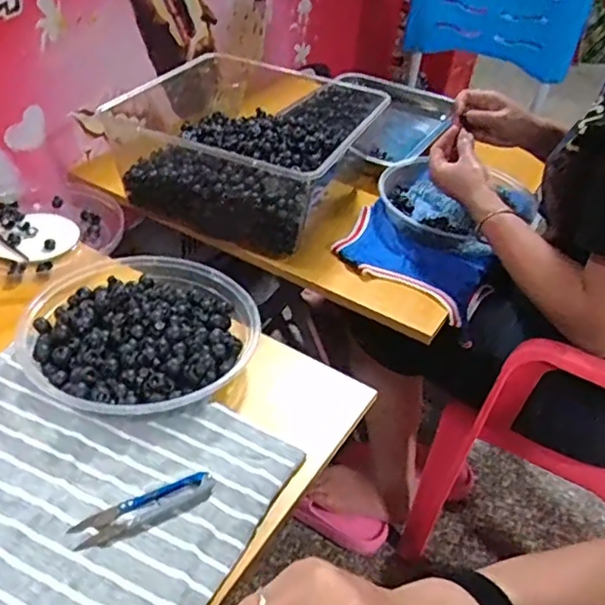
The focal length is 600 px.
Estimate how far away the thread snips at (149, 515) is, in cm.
43.2
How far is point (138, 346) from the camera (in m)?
0.532
